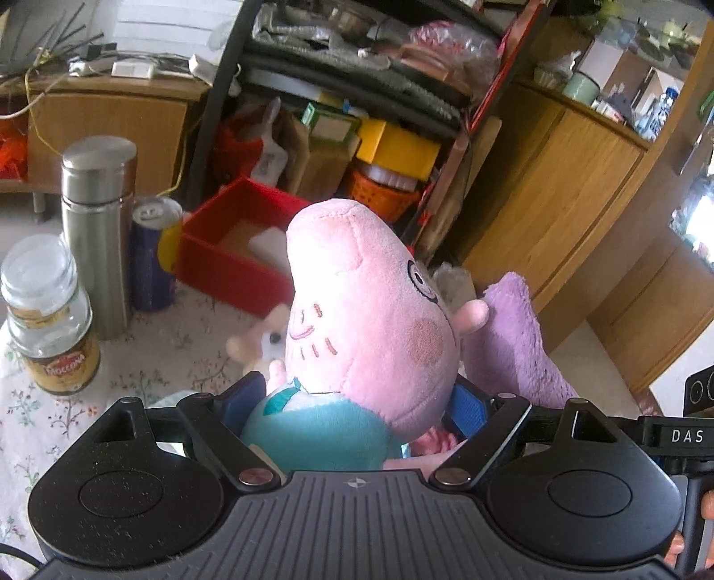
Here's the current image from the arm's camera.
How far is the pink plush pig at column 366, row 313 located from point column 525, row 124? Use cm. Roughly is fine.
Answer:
I'd say 101 centimetres.
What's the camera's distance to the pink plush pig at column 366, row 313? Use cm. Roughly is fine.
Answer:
Maybe 11 centimetres.
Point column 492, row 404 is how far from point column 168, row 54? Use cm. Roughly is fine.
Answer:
I get 93 centimetres.
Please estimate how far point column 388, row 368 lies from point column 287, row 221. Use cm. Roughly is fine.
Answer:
Close to 42 centimetres.
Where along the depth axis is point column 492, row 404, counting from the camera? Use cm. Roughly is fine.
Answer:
Roughly 9 centimetres.
